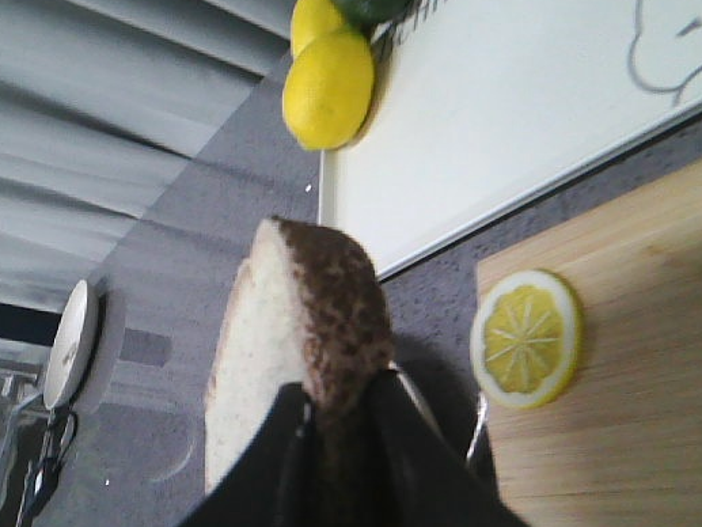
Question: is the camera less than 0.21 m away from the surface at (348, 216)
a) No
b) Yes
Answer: a

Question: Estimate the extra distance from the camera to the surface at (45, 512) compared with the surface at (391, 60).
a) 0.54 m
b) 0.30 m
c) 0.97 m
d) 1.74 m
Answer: a

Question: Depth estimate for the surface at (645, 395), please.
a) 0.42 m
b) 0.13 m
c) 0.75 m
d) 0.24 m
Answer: d

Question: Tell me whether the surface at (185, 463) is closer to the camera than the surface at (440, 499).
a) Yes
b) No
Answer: b

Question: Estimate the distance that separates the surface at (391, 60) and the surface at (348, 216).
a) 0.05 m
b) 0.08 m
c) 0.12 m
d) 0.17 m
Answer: c

